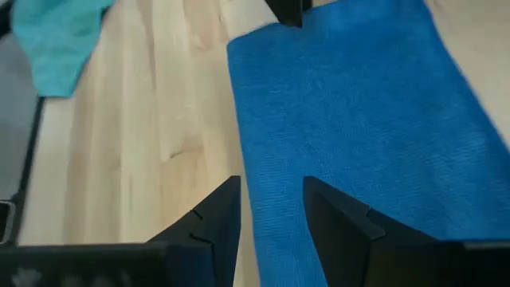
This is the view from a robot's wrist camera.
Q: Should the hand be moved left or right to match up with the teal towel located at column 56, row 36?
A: left
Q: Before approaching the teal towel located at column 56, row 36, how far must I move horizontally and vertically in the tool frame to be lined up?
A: left by 295 millimeters and up by 69 millimeters
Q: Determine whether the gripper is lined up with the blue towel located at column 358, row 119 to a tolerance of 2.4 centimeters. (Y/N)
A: N
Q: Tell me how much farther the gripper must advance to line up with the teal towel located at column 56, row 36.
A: about 304 millimeters
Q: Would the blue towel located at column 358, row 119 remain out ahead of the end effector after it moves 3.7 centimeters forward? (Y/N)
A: Y
